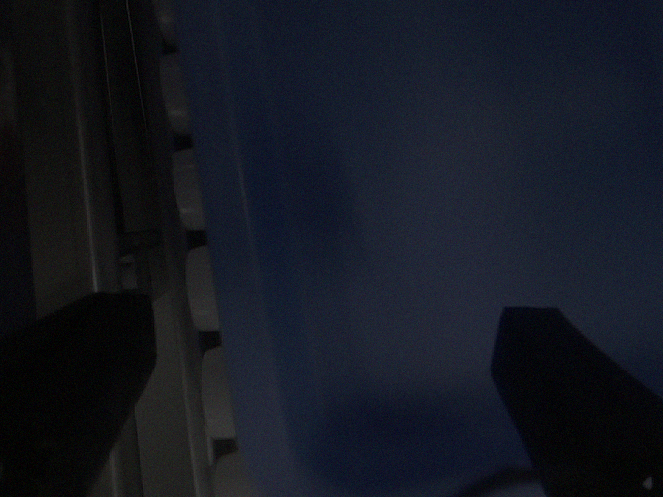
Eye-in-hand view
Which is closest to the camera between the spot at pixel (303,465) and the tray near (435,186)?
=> the spot at pixel (303,465)
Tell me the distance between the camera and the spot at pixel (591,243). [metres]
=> 0.216 m
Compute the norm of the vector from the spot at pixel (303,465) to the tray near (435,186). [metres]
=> 0.119 m
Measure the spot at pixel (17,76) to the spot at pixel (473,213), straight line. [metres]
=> 0.203 m
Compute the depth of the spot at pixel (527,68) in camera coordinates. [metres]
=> 0.225 m
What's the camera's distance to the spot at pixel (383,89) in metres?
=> 0.220 m
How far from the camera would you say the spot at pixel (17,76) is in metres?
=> 0.220 m
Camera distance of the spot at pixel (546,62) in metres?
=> 0.225 m
